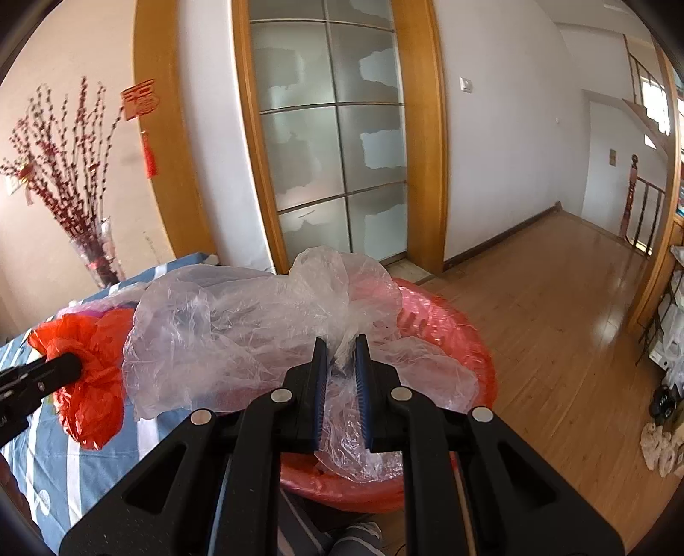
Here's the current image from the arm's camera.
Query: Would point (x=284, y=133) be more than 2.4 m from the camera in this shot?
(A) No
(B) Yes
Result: A
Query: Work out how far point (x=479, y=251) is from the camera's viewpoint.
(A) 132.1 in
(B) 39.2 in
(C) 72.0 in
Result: C
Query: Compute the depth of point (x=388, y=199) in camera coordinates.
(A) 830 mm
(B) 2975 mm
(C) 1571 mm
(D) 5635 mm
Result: C
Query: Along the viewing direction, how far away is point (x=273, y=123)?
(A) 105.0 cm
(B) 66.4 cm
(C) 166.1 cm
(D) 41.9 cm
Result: A
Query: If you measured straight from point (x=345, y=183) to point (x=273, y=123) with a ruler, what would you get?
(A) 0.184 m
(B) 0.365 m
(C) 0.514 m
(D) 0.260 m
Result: C
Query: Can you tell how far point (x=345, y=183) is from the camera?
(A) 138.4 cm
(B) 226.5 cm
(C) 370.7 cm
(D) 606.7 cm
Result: A
